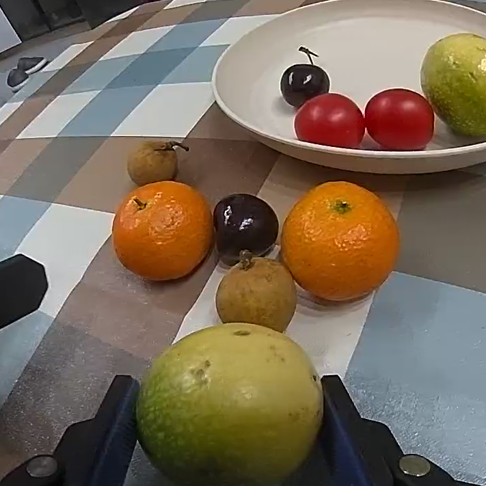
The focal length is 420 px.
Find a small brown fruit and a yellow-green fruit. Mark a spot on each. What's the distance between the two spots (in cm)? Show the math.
Small brown fruit: pixel (258, 293), depth ≈ 14.2 cm
Yellow-green fruit: pixel (231, 407), depth ≈ 9.7 cm
Offset across the image ≈ 2.8 cm
Depth offset = 14.2 - 9.7 = 4.5 cm
Total distance = √(offset across the image² + depth offset²) = √(2.8² + 4.5²) = 5.3 cm
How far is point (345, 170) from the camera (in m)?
0.201
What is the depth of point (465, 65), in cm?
15.2
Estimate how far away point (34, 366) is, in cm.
18.6
